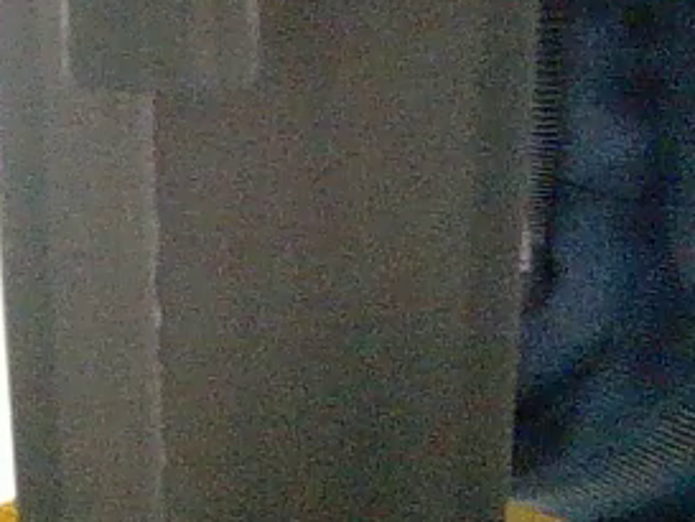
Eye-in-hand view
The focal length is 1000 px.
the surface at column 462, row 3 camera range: 2in
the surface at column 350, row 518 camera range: 2in
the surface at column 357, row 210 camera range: 2in
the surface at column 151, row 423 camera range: 2in
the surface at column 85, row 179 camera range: 2in
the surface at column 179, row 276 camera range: 2in
